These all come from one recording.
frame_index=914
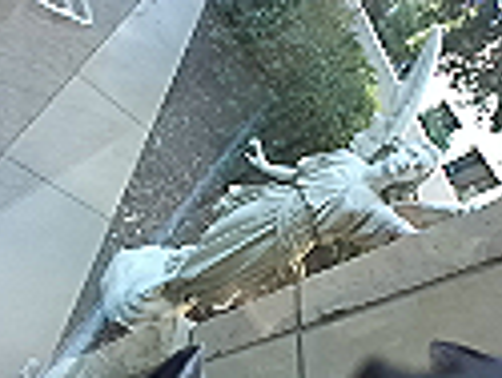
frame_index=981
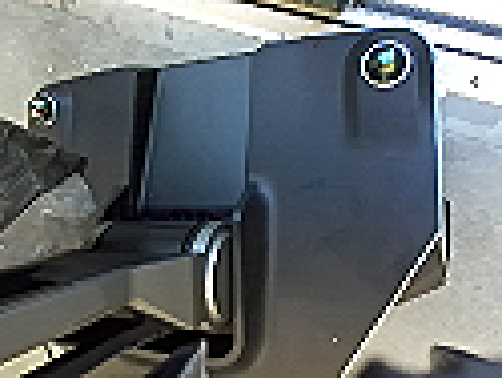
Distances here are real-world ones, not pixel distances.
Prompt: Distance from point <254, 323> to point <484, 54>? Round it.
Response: 0.59 metres

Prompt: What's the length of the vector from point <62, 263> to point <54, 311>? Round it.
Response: 0.11 metres

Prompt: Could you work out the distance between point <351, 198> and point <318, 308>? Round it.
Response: 0.13 metres

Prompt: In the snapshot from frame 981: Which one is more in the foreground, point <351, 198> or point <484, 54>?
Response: Point <351, 198>

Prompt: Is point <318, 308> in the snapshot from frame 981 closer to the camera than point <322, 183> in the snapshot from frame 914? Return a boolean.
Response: True

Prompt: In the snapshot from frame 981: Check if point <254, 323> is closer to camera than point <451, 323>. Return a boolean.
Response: True

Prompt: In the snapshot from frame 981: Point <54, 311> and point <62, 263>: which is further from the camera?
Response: Point <62, 263>

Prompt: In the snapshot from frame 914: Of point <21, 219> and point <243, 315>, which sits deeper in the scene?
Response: Point <21, 219>

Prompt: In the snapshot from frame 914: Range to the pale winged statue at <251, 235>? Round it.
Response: 1.08 metres

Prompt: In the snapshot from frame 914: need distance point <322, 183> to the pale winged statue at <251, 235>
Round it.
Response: 0.26 metres

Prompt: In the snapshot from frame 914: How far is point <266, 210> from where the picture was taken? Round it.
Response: 1.07 metres

